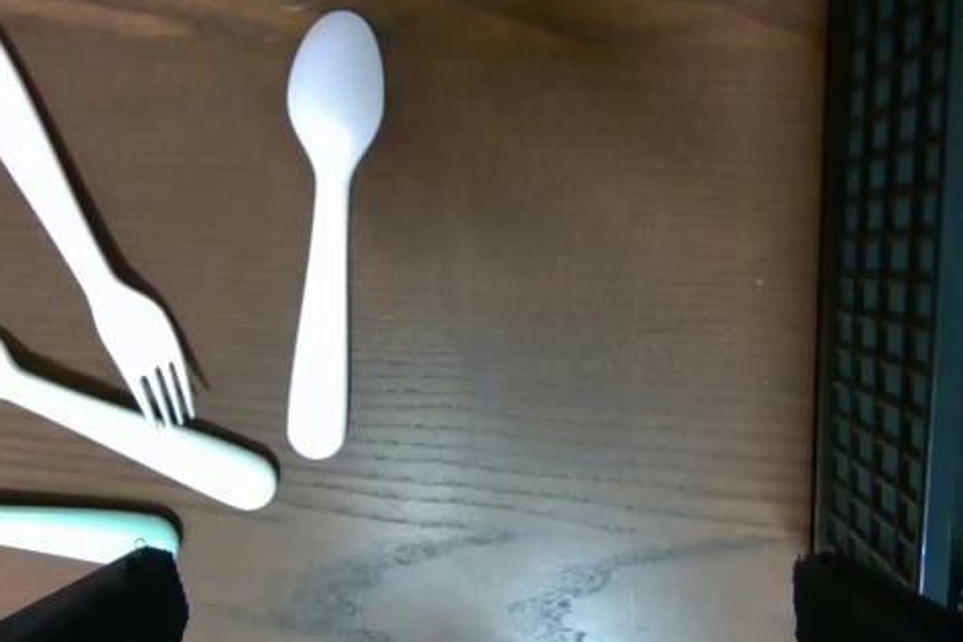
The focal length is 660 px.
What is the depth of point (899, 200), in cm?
19.1
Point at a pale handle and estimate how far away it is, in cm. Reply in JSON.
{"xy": [319, 370], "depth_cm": 24.7}
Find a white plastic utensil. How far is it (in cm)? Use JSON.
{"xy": [338, 74], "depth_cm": 22.7}
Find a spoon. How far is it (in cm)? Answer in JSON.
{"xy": [94, 535], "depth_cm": 25.3}
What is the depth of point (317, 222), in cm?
24.0
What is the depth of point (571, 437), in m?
0.252
